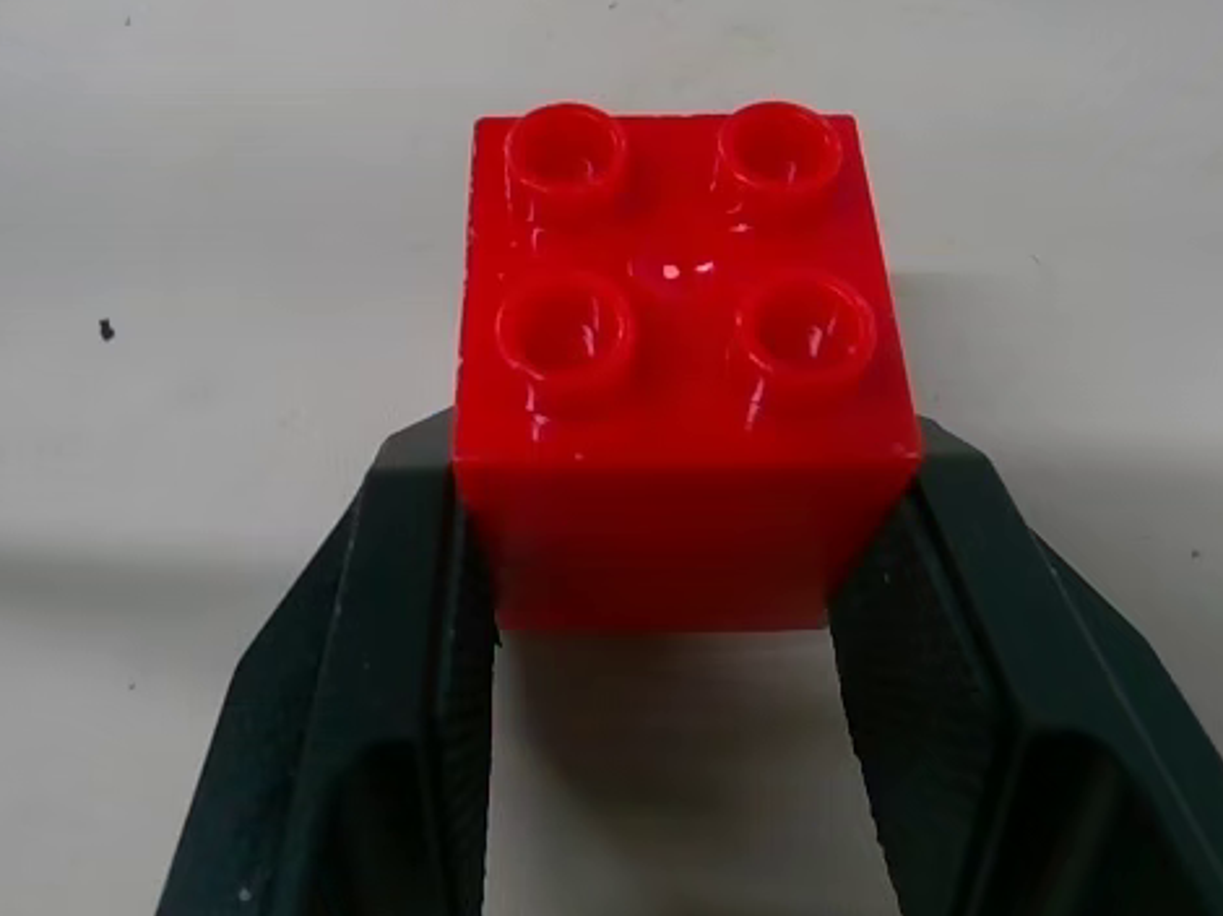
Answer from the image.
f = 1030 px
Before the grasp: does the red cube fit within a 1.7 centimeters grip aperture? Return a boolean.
false
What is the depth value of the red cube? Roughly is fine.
7 centimeters
